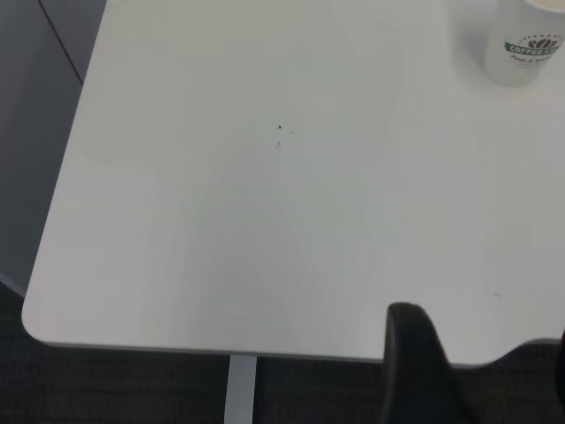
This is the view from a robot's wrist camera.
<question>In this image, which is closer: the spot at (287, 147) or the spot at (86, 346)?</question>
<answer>the spot at (86, 346)</answer>
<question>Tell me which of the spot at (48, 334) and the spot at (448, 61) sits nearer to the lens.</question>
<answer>the spot at (48, 334)</answer>
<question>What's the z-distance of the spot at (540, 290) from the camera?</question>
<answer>48.0 cm</answer>
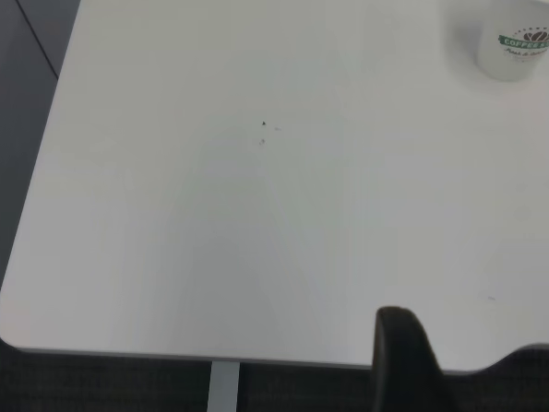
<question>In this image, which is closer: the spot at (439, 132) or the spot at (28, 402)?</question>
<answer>the spot at (439, 132)</answer>
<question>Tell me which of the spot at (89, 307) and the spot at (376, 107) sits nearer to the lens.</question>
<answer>the spot at (89, 307)</answer>
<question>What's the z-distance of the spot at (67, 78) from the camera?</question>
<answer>59.3 cm</answer>
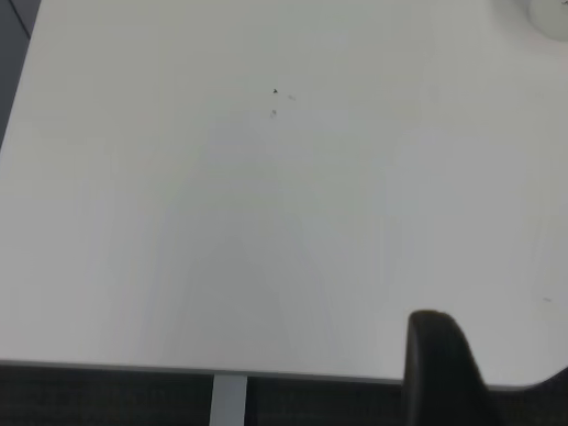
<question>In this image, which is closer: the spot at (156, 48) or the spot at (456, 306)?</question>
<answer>the spot at (456, 306)</answer>
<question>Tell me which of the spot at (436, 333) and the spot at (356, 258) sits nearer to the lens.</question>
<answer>the spot at (436, 333)</answer>
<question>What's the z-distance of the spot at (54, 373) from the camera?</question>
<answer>129.7 cm</answer>
